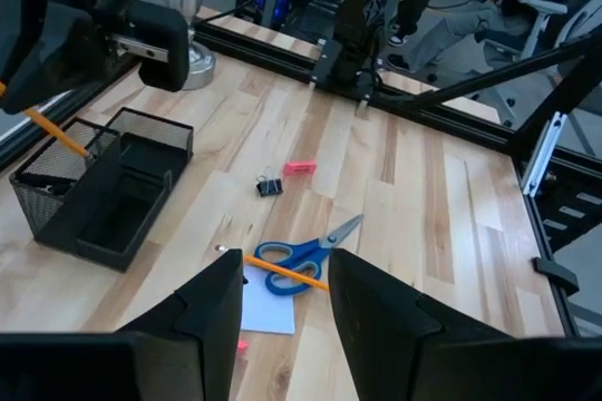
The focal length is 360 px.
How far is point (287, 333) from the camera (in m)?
0.378
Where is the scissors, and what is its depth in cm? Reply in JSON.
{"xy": [306, 254], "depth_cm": 43.9}
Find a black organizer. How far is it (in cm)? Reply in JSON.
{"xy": [93, 201], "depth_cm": 38.0}
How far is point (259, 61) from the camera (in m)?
0.745
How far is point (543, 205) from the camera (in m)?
0.760
